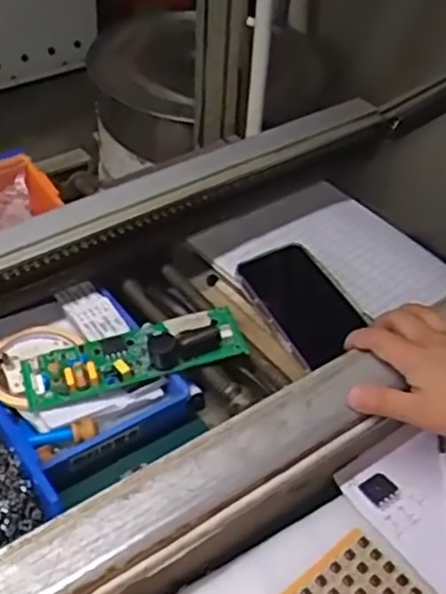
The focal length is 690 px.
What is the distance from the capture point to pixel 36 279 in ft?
1.984

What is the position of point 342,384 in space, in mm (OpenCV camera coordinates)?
(84, 62, 493)

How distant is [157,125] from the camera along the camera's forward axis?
1176 mm

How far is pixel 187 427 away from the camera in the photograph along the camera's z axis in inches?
23.77

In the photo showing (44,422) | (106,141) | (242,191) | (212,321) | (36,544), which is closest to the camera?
(36,544)

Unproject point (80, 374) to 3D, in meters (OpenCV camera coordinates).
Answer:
(-0.121, 0.066, 0.574)

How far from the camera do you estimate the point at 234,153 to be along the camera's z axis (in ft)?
2.326

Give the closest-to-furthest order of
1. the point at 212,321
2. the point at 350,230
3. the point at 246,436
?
the point at 246,436, the point at 212,321, the point at 350,230

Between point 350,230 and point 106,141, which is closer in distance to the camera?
point 350,230

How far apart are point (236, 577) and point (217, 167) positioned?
0.401 m

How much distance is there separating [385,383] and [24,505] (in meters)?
0.274

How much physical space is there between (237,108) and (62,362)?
54.6cm

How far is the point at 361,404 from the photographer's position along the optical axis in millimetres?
476

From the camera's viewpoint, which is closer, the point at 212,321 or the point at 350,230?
the point at 212,321

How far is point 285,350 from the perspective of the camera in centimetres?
64.6

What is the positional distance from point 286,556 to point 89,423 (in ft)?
0.652

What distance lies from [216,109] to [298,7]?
1001 mm

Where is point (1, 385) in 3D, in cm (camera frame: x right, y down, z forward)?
(-19.5, 7.7, 59.0)

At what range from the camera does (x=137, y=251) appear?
673 mm

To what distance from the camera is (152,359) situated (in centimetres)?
58.9

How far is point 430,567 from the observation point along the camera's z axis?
0.457 meters

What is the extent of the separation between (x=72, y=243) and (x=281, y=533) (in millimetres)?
311
